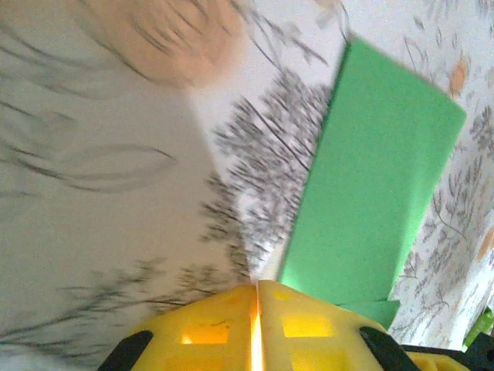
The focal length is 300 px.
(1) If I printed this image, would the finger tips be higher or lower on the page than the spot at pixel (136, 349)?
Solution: Higher.
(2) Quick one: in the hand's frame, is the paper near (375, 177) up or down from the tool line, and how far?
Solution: Up: 2.3 cm.
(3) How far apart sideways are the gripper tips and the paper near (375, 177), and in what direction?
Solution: Right: 4.8 cm.
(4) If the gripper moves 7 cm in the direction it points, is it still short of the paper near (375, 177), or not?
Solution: No.
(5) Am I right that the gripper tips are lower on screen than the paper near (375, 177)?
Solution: Yes.
